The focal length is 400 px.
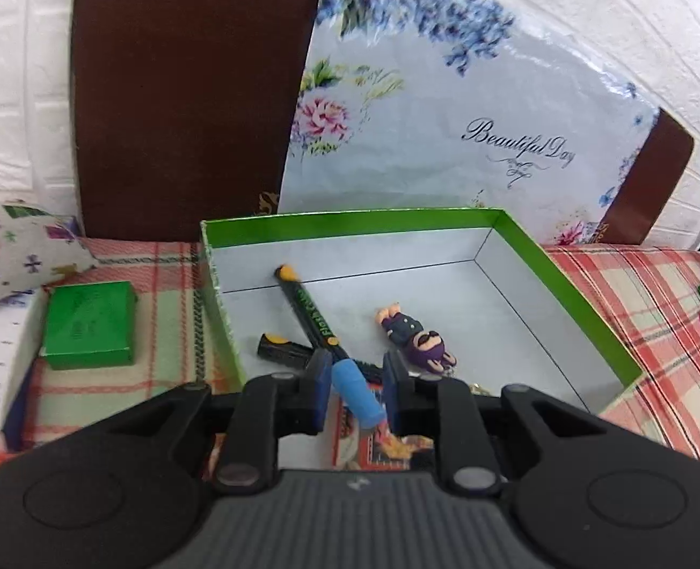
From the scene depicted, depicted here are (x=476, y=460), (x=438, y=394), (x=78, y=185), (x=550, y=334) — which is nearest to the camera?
(x=476, y=460)

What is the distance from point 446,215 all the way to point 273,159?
0.148 meters

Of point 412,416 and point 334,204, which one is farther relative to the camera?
point 334,204

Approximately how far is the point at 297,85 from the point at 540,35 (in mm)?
218

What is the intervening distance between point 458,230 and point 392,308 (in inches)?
4.14

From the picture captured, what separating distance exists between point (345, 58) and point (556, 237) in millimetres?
382

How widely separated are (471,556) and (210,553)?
3.6cm

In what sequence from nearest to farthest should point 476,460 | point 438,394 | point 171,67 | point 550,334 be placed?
point 476,460
point 438,394
point 171,67
point 550,334

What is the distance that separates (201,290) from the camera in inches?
10.68

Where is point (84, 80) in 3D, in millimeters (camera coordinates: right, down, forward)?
(-182, -135, 201)

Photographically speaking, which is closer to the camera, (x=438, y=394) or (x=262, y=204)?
(x=438, y=394)

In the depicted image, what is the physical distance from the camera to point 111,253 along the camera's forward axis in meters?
0.280

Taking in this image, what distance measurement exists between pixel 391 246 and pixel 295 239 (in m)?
0.087

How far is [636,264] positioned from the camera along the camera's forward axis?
1.711 feet

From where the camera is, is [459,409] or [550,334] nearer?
[459,409]

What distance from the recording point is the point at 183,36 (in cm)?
20.5

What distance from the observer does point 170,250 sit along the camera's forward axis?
0.302 m

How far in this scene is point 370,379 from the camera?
247mm

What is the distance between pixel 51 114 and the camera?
21.7 centimetres

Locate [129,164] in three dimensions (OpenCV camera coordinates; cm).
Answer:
(-16.4, -8.7, 25.5)

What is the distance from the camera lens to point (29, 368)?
0.190 metres

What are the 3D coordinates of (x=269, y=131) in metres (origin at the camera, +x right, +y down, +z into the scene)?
(-0.058, -0.110, 0.271)

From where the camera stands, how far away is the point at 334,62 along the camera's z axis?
0.801ft
